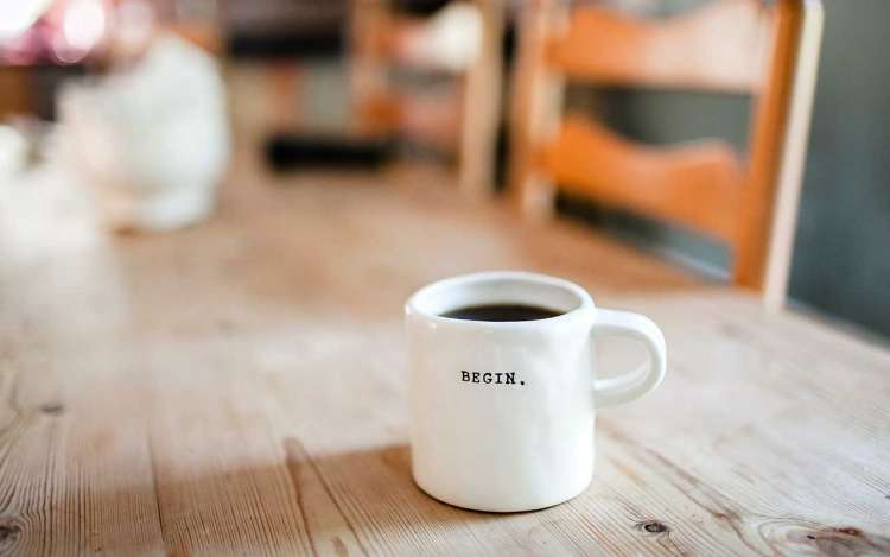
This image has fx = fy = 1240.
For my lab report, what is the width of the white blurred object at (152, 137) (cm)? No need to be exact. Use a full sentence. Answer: The white blurred object at (152, 137) has a width of 18 centimeters.
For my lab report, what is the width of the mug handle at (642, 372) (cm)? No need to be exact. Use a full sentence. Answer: The mug handle at (642, 372) has a width of 4 centimeters.
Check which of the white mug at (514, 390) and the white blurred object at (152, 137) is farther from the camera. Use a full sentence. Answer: As for the white mug at (514, 390) and the white blurred object at (152, 137), the farther away is the white blurred object.
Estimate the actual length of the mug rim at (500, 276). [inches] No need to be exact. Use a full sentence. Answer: The longest visible dimension of the mug rim at (500, 276) is 3 inches.
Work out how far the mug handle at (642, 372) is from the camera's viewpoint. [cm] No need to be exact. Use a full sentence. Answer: The mug handle at (642, 372) sits 57 centimeters from the camera.
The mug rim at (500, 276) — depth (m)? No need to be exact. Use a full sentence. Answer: The camera is separated from the mug rim at (500, 276) by 0.60 meters.
